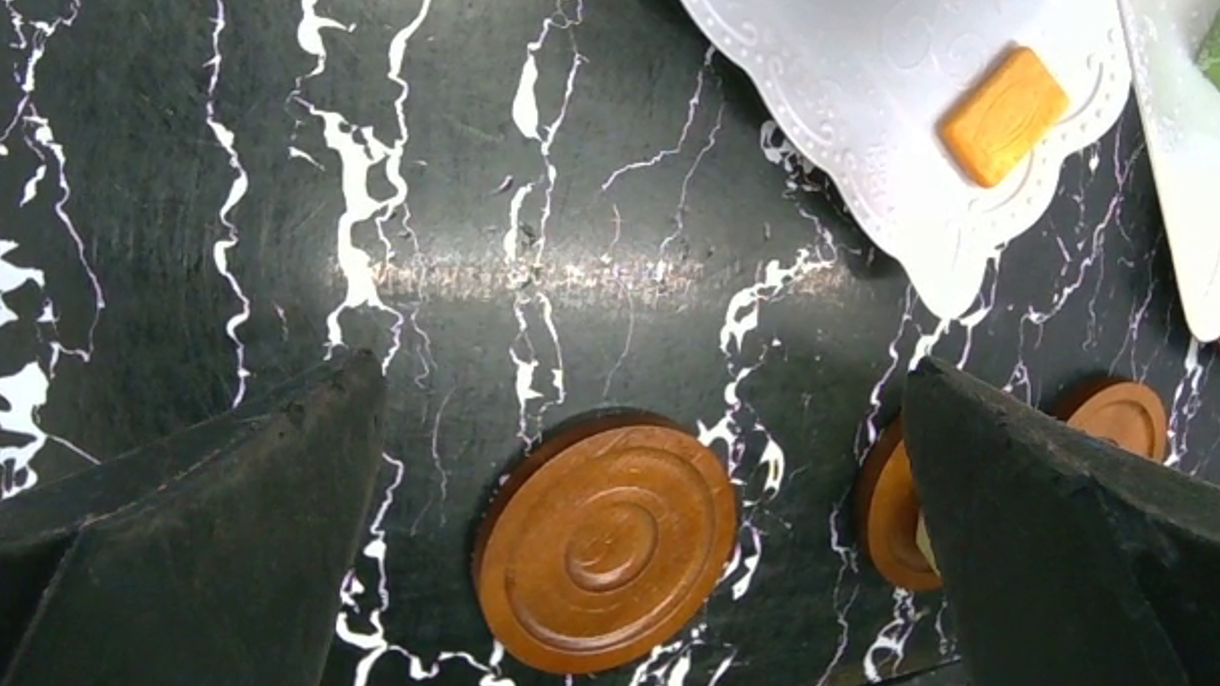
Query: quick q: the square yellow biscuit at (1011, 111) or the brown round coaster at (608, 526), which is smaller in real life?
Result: The square yellow biscuit.
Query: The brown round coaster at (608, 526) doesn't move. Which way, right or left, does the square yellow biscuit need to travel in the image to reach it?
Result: Left.
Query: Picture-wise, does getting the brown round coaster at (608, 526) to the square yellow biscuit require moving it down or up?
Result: Up.
